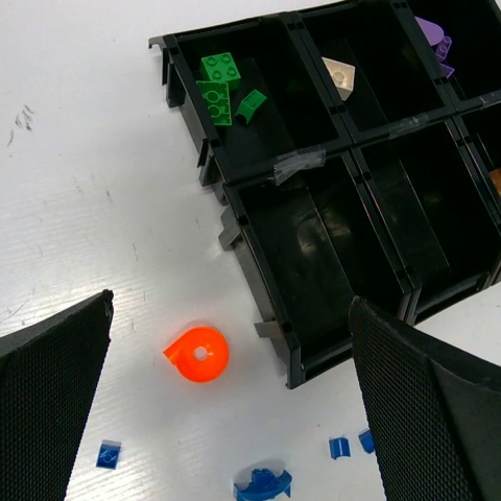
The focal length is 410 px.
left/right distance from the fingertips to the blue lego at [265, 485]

Right 2.4 centimeters.

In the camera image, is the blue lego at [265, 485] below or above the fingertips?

Below.

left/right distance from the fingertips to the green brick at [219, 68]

Left 2.4 centimeters.

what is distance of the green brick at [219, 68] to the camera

40.9 centimeters.

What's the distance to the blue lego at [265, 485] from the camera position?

34.6 centimeters.

